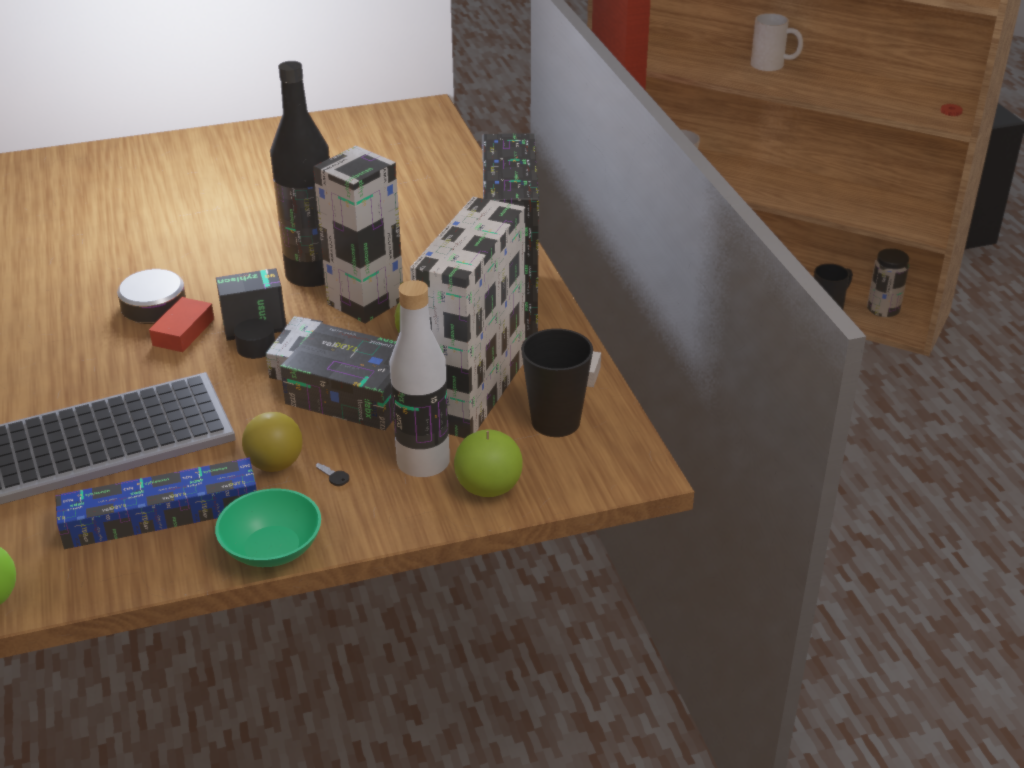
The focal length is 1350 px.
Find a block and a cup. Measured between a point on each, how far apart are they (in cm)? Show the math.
Block: at (182, 324), depth ~ 170.7 cm
Cup: at (556, 387), depth ~ 150.7 cm
Offset across the image ~ 47.3 cm
Depth offset = 170.7 - 150.7 = 20.0 cm
Total distance = sqrt(offset across the image**2 + depth offset**2) = sqrt(47.3**2 + 20.0**2) = 51.4 cm
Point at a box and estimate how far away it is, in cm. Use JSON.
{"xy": [341, 376], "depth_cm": 156.2}
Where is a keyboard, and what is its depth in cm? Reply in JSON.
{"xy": [110, 436], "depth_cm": 154.0}
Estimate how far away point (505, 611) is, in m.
2.317
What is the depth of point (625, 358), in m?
2.132
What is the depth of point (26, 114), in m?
2.117
